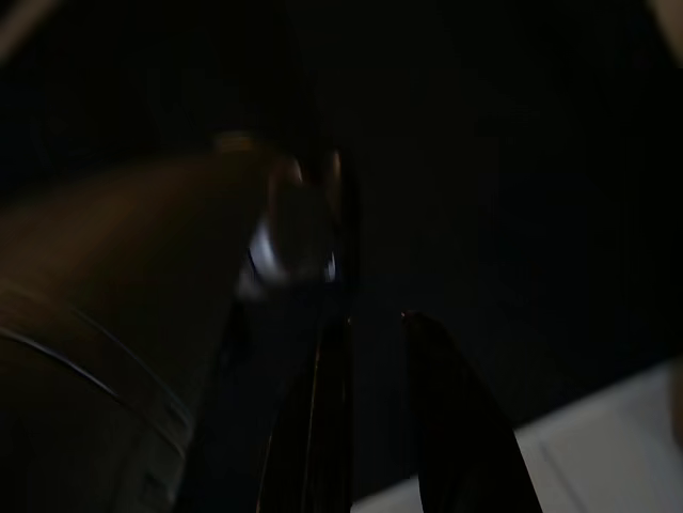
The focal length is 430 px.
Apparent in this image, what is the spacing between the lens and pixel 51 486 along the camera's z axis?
0.087 m

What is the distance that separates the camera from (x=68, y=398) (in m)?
0.094

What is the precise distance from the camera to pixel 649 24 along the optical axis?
53.0 centimetres

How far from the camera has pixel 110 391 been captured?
10.0cm

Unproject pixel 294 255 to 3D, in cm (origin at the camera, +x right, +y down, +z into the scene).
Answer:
(-3.0, 0.3, 27.7)

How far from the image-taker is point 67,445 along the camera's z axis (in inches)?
3.50

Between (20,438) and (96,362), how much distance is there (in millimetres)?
20

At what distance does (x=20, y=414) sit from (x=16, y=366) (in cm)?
1.2

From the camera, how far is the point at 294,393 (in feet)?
0.247

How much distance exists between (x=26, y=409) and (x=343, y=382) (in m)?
0.067

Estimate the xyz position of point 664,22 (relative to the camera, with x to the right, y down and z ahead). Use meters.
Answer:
(0.392, -0.276, 0.527)

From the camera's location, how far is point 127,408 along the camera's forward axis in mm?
100

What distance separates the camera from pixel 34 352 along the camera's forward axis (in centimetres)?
9.8

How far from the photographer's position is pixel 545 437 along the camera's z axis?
630 millimetres

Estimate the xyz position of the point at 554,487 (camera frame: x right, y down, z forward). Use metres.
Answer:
(0.318, 0.355, 0.644)

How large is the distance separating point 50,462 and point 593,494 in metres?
0.771

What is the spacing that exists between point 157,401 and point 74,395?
1.9cm
